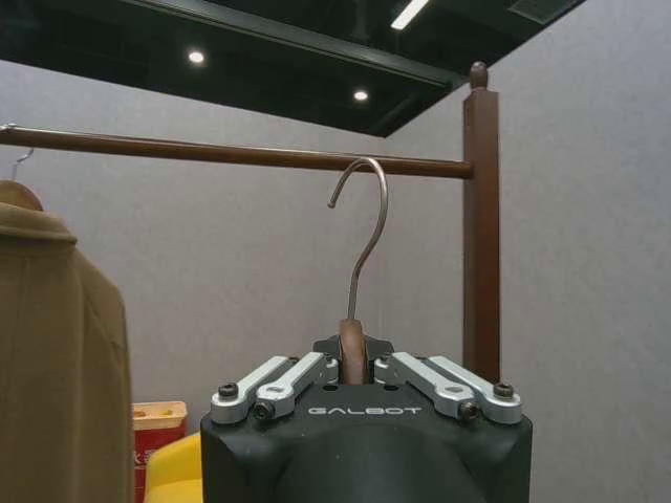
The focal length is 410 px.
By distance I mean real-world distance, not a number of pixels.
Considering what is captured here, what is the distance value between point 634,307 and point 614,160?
30.6cm

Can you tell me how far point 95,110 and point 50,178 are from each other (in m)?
0.288

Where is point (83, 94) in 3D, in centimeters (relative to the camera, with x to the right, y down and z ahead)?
(-85.0, -54.7, 139.8)

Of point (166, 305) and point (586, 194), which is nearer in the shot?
point (586, 194)

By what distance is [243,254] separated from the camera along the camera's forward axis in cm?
158.3

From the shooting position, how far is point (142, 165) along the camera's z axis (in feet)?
4.970

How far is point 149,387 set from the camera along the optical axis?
1.446 meters

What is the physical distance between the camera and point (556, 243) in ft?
3.103

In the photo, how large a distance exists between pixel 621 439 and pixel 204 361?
1242 millimetres

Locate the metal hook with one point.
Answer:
[373,242]

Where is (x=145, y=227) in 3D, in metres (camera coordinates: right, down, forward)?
(-0.683, -0.096, 1.505)

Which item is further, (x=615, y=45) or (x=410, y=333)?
(x=410, y=333)

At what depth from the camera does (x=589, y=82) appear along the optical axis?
0.915 meters

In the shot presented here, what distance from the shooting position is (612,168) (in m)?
0.859

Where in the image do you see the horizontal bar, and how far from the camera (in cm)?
(240, 155), 51.5 cm

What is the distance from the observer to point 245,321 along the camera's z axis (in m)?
1.546

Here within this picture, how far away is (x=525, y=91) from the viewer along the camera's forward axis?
1045 millimetres

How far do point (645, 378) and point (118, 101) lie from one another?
165.9cm

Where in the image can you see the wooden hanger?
(353, 351)

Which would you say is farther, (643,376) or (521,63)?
(521,63)
